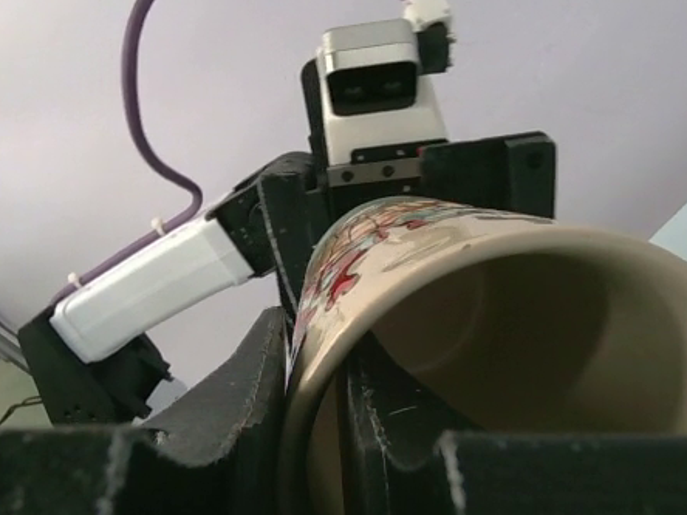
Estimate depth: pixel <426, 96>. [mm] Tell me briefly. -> 298 millimeters or so.
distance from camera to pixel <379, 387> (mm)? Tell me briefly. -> The camera is 94 millimeters from pixel <379, 387>.
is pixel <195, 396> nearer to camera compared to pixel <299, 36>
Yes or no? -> yes
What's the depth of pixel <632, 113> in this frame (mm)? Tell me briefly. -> The depth is 754 millimeters.
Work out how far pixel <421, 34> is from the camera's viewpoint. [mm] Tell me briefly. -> Roughly 274 millimeters.
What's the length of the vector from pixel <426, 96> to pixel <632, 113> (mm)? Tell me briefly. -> Just about 563 millimeters.
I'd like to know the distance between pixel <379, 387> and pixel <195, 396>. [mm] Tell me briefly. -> The distance is about 28 millimeters.
